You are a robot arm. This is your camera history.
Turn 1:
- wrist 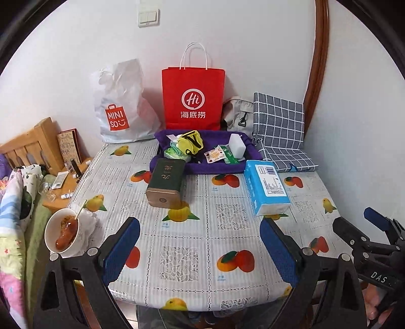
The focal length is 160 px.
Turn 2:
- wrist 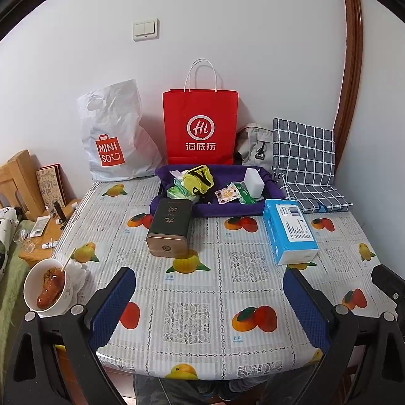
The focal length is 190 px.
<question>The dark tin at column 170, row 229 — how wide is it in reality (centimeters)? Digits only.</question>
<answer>8.0</answer>
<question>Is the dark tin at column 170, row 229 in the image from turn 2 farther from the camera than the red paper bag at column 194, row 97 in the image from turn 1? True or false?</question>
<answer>false</answer>
